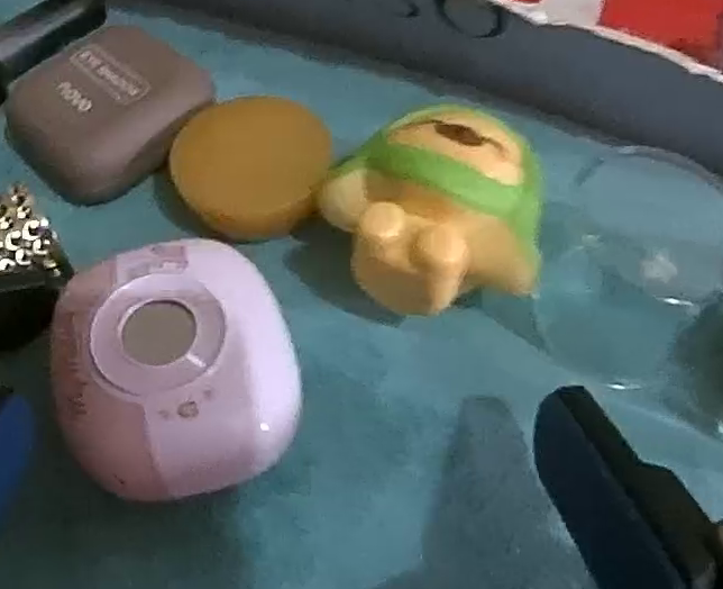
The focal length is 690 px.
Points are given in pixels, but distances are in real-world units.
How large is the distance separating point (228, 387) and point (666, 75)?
118mm

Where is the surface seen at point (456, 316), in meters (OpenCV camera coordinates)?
(0.020, 0.005, 0.147)

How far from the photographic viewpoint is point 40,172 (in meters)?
0.16

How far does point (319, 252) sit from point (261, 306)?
34mm

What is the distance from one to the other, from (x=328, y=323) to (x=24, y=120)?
0.312ft

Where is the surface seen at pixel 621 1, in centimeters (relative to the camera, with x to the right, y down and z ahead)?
(9.2, -9.7, 21.0)

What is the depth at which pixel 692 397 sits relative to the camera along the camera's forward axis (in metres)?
0.14

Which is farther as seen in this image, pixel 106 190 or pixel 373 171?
pixel 106 190

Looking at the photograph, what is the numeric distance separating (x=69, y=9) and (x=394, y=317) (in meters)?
0.14

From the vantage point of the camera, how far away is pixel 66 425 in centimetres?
11.2

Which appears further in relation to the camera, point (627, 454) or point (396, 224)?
point (396, 224)

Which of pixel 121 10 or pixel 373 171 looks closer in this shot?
pixel 373 171

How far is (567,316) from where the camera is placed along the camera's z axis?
0.15 meters

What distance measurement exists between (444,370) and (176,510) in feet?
0.20

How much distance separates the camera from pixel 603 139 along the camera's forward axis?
17.5 centimetres

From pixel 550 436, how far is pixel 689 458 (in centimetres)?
4.1

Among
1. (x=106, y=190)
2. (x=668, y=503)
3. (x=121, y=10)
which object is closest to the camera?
(x=668, y=503)

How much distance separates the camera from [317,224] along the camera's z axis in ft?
0.52

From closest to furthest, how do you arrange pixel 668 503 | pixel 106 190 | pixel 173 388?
pixel 668 503 < pixel 173 388 < pixel 106 190

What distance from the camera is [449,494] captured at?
12.6 centimetres

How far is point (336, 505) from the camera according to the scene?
12.5 centimetres

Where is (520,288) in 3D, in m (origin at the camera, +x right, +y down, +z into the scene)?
(0.031, -0.001, 0.133)

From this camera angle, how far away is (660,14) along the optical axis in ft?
0.68
